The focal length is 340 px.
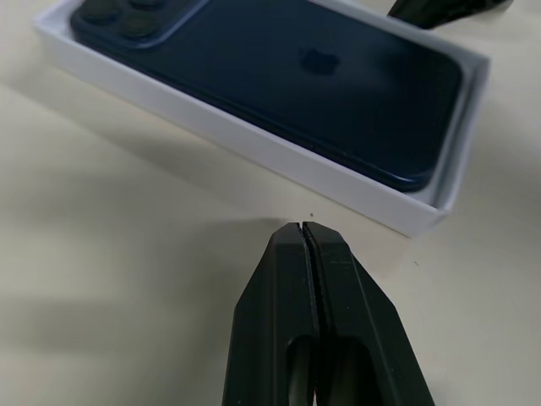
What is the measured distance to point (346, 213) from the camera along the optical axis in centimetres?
12.1

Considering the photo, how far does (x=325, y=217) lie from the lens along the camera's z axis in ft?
0.39

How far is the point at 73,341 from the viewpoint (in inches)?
3.71

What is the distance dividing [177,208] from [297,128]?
5.0 cm

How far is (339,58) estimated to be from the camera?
0.13 metres

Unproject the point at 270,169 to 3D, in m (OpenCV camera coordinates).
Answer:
(0.000, -0.013, 0.123)

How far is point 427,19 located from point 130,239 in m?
0.16

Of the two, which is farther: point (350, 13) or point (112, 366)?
point (350, 13)

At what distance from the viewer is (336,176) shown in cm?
11.2

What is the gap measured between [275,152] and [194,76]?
0.04 m

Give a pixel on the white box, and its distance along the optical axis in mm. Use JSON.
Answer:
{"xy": [253, 145], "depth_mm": 117}

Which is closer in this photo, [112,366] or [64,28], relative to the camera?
[112,366]

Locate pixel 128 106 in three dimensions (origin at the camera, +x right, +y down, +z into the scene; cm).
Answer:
(-5.7, -3.9, 13.2)

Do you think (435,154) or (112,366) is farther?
(435,154)

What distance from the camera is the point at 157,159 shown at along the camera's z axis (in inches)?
4.86

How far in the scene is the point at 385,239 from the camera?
0.390ft

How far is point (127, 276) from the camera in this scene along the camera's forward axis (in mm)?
103

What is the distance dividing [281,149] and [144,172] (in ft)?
0.17
